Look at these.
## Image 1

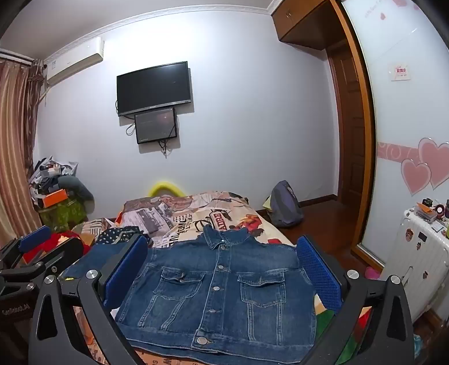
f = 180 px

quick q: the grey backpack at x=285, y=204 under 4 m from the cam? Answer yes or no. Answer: yes
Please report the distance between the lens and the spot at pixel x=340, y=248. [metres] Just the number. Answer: 1.12
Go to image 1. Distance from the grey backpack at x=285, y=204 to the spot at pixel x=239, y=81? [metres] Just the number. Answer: 1.25
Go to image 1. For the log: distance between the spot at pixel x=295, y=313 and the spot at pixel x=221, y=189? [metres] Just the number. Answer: 1.46
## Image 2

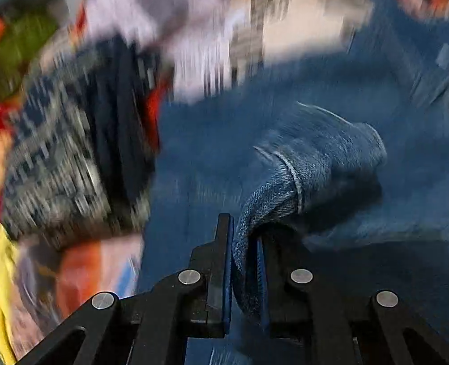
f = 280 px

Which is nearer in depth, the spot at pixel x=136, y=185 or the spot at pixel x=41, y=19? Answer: spot at pixel x=136, y=185
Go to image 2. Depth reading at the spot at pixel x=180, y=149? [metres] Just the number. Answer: 0.22
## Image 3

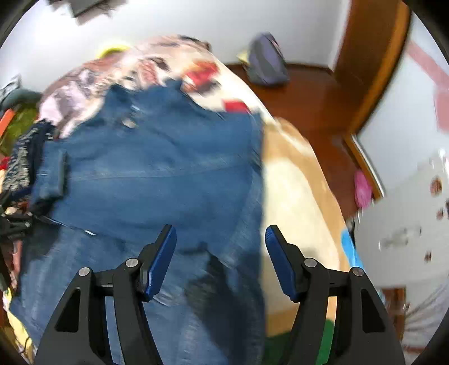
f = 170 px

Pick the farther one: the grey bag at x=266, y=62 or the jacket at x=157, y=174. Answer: grey bag
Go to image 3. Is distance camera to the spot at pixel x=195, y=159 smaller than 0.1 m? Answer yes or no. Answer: no
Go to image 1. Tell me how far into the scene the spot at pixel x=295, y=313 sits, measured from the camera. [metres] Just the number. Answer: 0.27
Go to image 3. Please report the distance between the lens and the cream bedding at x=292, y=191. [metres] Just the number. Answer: 0.21
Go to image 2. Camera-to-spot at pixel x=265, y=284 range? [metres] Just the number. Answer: 0.08
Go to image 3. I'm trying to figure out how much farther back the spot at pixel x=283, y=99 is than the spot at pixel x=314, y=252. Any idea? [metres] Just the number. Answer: 0.87
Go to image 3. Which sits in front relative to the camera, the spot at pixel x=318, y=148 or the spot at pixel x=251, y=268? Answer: spot at pixel x=251, y=268
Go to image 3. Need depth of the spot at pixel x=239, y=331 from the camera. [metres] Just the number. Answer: 0.12
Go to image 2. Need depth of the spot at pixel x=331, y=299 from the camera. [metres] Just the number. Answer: 0.07
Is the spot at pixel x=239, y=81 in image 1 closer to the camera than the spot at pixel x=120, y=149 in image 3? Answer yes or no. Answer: no
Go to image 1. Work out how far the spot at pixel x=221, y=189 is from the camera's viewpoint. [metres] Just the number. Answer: 1.71
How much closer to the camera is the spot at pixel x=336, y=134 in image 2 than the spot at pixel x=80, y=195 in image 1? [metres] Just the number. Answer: 1.19
